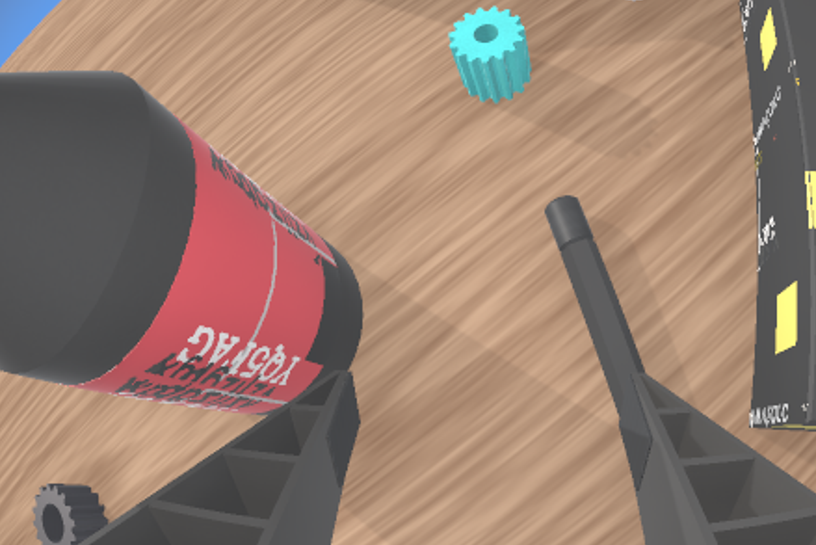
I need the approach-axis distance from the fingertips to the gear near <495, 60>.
~7.2 cm
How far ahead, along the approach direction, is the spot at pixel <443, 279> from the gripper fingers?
~4.6 cm
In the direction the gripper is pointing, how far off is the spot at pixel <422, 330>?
~3.7 cm
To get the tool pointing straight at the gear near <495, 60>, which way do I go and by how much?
0.1 cm to the right and 6.4 cm up
